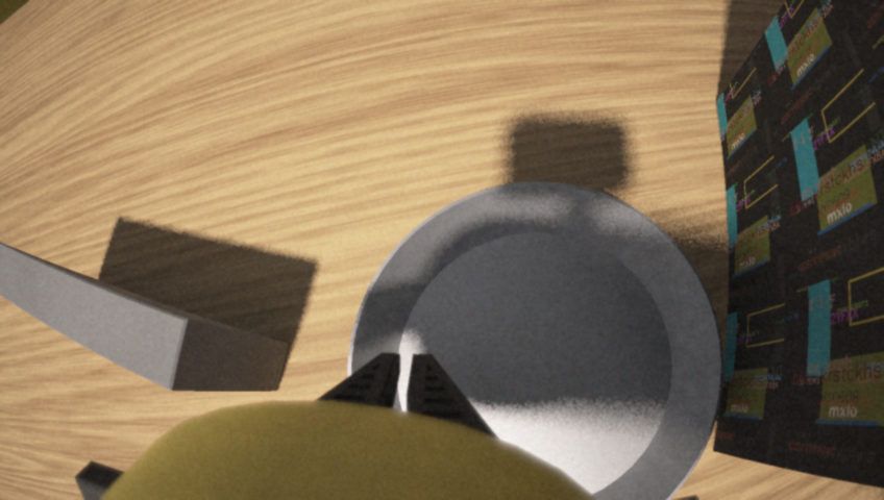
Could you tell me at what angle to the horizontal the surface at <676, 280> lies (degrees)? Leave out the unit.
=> 52
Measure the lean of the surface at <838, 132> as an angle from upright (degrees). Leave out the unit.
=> 0
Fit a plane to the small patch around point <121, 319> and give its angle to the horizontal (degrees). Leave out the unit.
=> 0
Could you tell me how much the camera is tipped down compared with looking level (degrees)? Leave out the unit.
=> 73
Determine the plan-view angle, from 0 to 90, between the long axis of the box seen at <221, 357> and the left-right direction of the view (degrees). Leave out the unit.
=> 12
